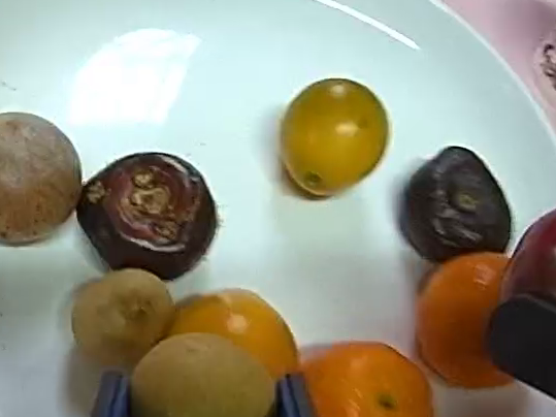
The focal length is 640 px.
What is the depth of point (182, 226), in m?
0.187
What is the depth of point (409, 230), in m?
0.228
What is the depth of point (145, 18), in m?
0.245
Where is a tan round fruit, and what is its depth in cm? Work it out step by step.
Pixel: (202, 404)
Edge pixels: (130, 398), (273, 398)
Size in the image = 273 - 130 = 143 px
True size ≈ 2.6 cm
Depth = focal length × true size / size in the image = 640 × 2.6 / 143 = 11.6 cm
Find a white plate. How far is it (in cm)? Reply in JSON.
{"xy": [174, 36], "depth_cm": 24.8}
